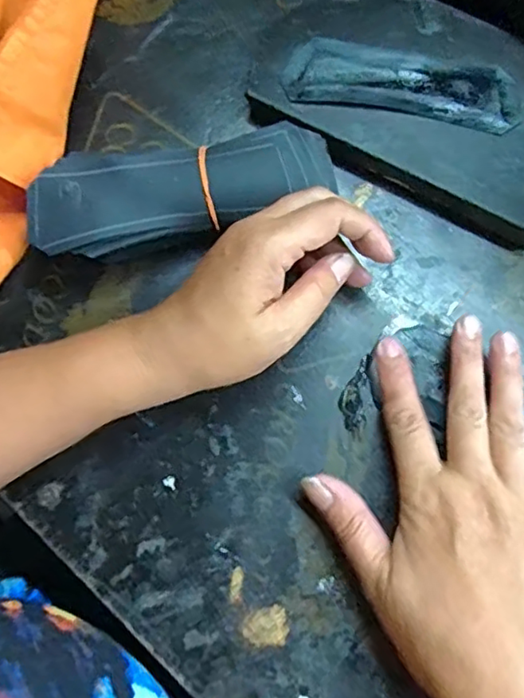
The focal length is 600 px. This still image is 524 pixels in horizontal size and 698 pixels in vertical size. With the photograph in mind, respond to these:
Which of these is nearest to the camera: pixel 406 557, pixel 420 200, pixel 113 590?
pixel 406 557

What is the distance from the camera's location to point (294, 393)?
343mm

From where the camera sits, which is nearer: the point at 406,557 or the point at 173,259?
the point at 406,557

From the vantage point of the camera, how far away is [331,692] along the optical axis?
0.316 meters

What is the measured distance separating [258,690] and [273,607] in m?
0.034

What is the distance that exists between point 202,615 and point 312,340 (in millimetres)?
148

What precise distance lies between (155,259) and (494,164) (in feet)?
0.702

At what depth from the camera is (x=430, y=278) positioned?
35.4 cm

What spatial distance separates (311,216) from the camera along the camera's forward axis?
28.8 cm

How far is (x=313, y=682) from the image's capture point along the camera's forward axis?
31.6 centimetres

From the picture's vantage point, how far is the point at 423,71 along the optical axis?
352 mm

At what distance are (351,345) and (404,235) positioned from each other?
0.077 metres

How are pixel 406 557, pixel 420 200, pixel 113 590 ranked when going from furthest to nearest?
pixel 420 200, pixel 113 590, pixel 406 557

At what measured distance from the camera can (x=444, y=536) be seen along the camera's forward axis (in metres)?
0.292

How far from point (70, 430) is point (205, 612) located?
0.111 m

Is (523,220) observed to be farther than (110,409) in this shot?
Yes

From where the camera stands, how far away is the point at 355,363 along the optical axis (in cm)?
34.4

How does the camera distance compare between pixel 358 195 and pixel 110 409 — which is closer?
pixel 110 409

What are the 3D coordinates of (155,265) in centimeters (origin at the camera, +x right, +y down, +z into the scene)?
(-6.3, -5.2, 35.8)

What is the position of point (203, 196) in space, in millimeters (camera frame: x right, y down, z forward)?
(-33, -88, 332)

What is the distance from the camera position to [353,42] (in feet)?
1.185

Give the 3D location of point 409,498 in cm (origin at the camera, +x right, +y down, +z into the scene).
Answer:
(7.3, 7.0, 30.5)

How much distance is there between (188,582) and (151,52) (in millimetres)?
328
